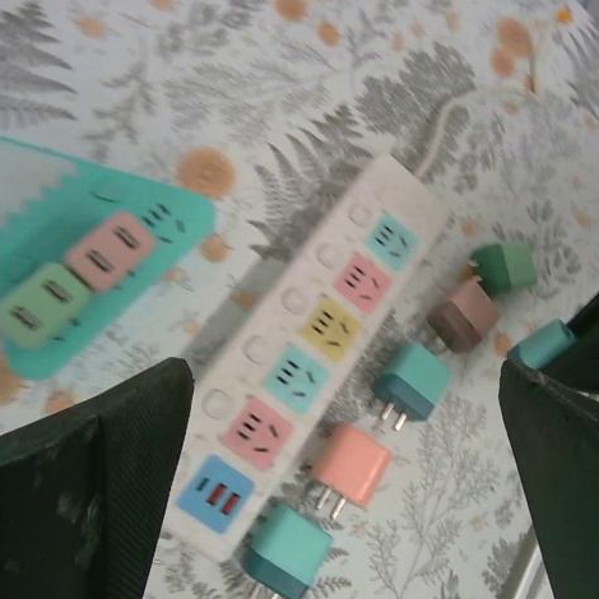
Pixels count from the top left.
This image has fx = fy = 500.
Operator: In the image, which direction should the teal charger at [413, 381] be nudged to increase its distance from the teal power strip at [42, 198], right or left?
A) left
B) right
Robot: B)
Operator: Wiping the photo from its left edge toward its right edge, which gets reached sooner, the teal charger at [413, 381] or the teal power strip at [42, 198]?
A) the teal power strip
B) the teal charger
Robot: A)
